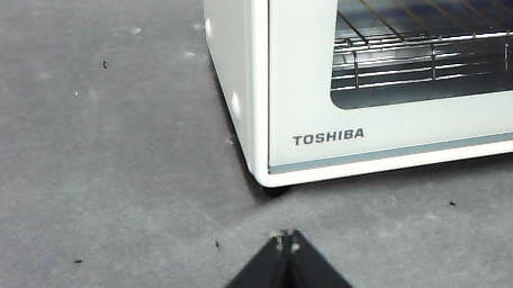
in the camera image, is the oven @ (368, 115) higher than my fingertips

yes

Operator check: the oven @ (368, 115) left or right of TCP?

right

